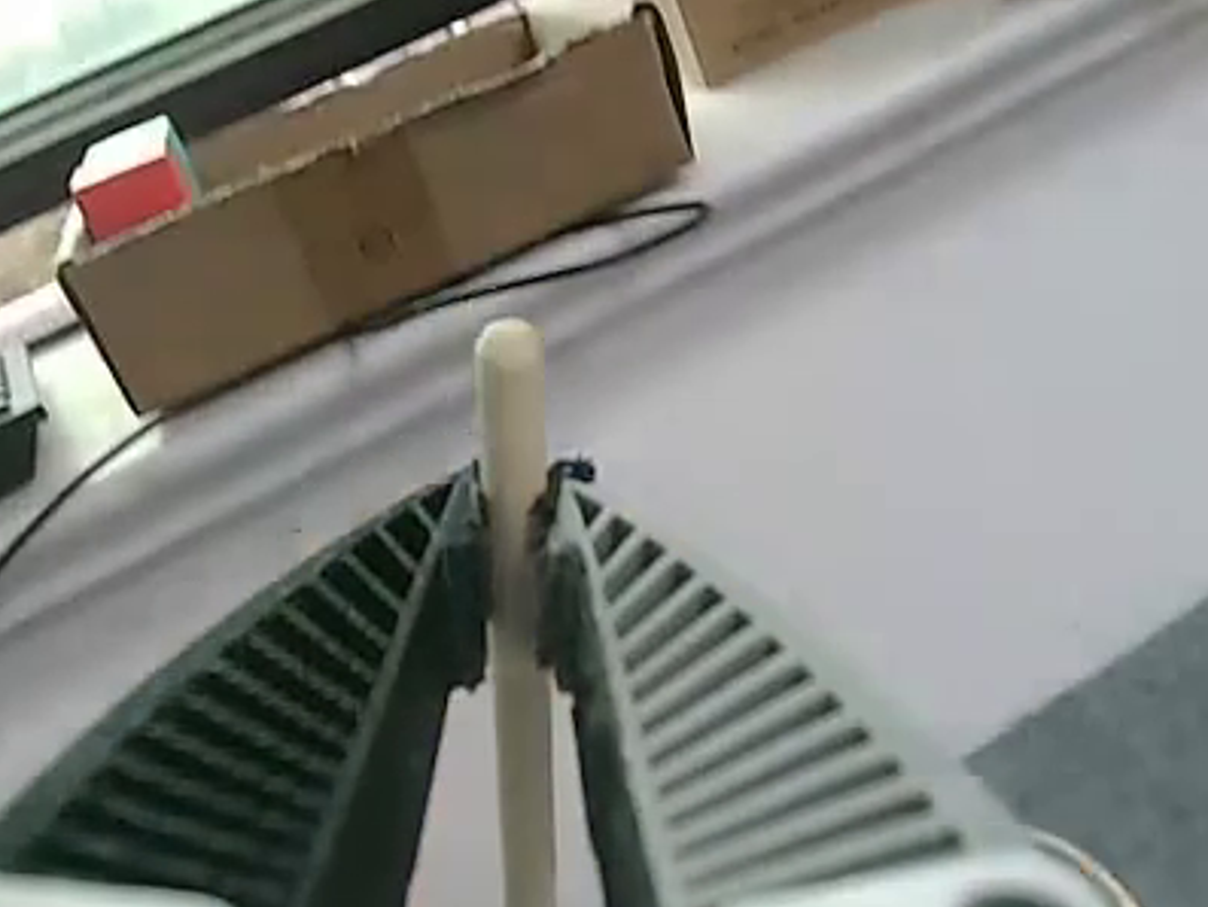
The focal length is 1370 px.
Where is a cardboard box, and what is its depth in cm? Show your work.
Position in the image: (351, 199)
Edges: (85, 321), (670, 56)
Apparent size = sqrt((670 - 85)^2 + (321 - 56)^2) = 642 px
True size: about 18.1 cm
Depth = focal length * true size / apparent size = 1370 * 18.1 / 642 = 38.6 cm
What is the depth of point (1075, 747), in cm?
52.8
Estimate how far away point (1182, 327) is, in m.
0.53
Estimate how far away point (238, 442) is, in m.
0.39
